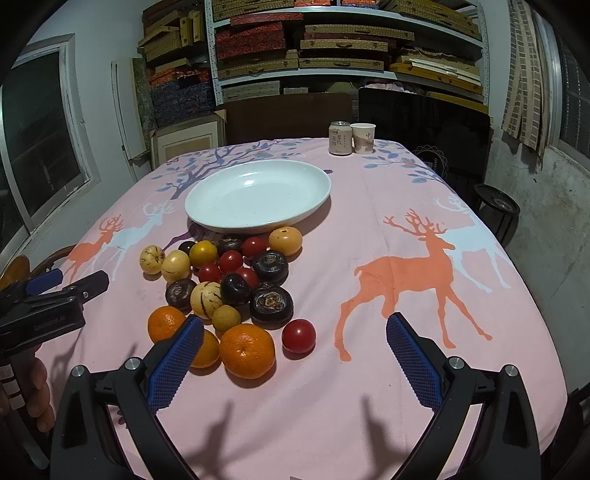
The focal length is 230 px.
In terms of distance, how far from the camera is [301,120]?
4.170ft

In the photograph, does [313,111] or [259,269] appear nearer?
[259,269]

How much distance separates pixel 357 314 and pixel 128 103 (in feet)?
6.220

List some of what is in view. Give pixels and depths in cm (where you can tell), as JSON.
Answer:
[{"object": "dark stool", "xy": [496, 207]}, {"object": "large white plate", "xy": [258, 196], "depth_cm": 40.6}, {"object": "paper cup", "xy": [363, 137], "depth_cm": 54.9}, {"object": "drink can", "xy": [339, 137], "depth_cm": 54.6}]

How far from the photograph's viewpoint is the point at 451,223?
315mm

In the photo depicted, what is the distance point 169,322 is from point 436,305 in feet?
0.899

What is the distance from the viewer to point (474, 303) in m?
0.201

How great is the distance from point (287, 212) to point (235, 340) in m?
0.236

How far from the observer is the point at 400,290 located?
0.233 metres

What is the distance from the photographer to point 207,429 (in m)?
0.134

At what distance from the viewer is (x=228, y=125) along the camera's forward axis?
1.310 meters

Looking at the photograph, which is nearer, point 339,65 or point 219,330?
point 219,330

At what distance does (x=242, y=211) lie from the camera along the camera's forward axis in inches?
14.54

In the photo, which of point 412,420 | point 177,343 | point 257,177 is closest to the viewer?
point 177,343

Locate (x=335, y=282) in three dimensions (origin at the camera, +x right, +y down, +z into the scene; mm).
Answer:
(44, 34, 252)

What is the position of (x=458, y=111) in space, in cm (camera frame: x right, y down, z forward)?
(103.5, -89.9, 96.1)

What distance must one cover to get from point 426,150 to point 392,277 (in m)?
1.354

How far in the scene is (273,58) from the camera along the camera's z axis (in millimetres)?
1015
